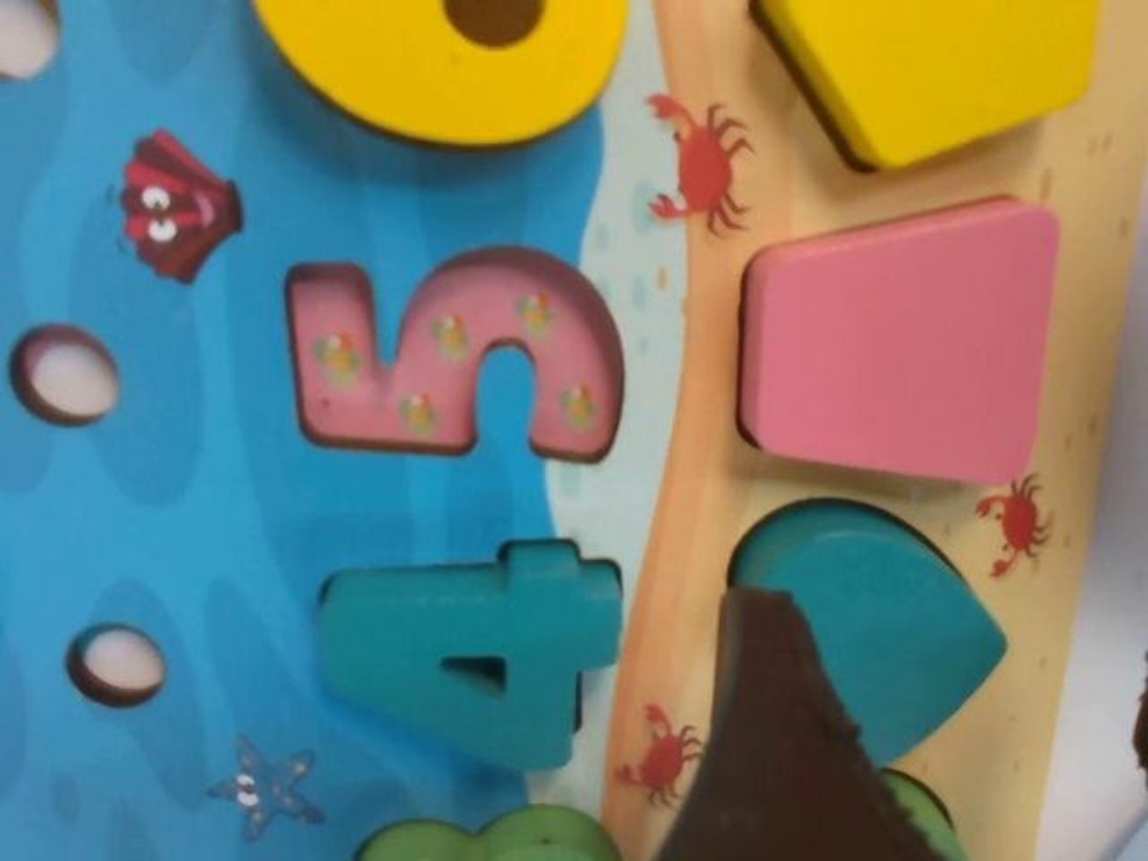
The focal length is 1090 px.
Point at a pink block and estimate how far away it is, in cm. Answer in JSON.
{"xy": [897, 343], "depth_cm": 12.8}
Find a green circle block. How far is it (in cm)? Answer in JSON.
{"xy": [931, 813], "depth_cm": 15.7}
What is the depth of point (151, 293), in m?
0.129
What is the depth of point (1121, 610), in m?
0.152
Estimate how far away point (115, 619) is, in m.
0.143
